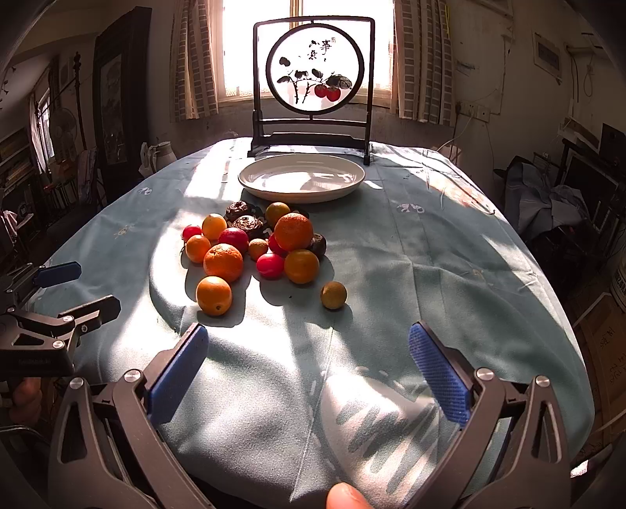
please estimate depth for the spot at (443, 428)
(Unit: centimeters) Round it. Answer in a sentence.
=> In camera coordinates, the spot at (443, 428) has a depth of 12 cm.
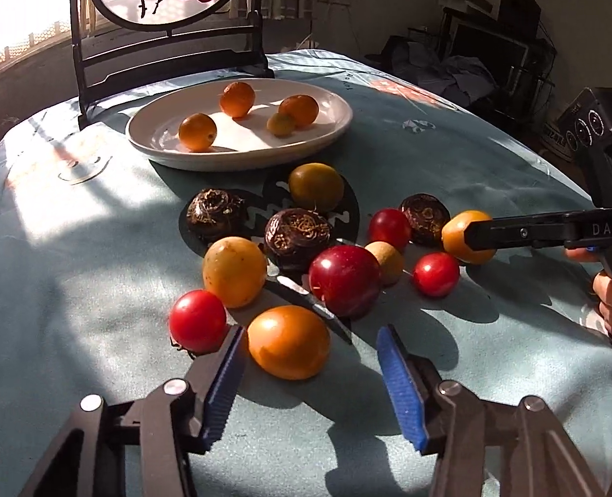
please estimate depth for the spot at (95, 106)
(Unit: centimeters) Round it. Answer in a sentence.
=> In camera coordinates, the spot at (95, 106) has a depth of 43 cm.
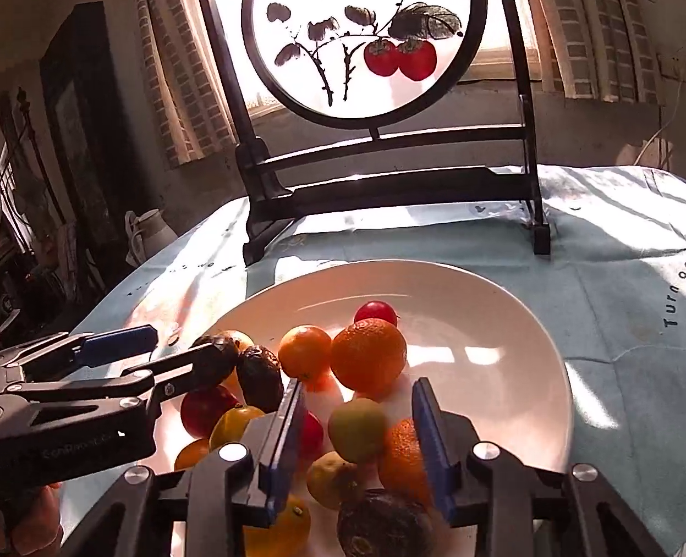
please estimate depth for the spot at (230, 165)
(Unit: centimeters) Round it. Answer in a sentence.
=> In camera coordinates, the spot at (230, 165) has a depth of 121 cm.
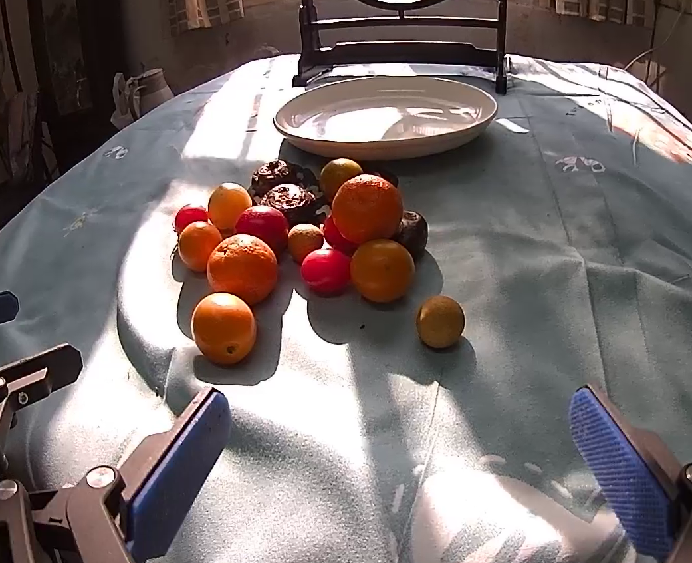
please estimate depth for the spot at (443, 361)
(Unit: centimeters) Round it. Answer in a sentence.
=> In camera coordinates, the spot at (443, 361) has a depth of 21 cm.
